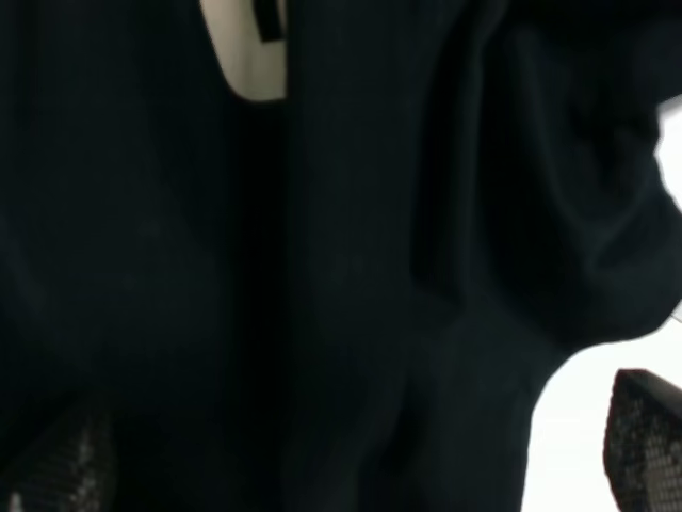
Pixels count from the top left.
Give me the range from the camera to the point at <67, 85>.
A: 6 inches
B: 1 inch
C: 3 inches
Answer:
A: 6 inches
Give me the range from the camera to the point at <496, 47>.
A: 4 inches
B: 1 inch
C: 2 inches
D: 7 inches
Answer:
D: 7 inches
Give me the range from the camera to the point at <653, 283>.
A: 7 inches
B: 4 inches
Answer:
A: 7 inches
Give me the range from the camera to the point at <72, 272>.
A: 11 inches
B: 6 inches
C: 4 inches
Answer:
B: 6 inches
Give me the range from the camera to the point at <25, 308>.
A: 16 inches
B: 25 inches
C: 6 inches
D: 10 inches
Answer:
C: 6 inches
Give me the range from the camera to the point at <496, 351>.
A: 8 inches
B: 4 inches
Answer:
A: 8 inches
